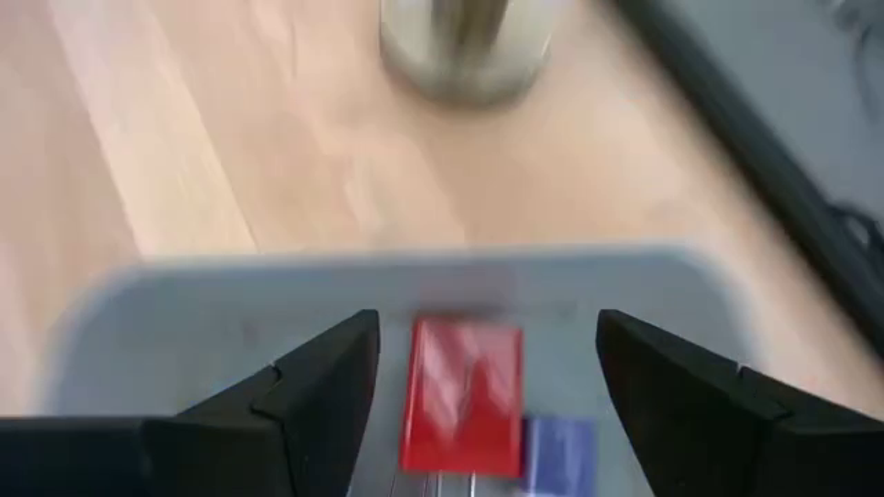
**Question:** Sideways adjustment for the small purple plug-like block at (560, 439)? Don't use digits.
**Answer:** Right three centimetres

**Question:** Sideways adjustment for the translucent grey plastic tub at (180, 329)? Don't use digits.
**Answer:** Left twelve centimetres

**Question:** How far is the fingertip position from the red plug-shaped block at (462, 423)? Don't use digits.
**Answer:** Six centimetres

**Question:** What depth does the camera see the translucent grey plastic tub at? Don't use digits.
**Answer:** Nineteen centimetres

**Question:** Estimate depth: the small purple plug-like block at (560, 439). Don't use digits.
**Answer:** Seventeen centimetres

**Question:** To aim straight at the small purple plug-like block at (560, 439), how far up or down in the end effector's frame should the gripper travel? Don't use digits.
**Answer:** Down seven centimetres

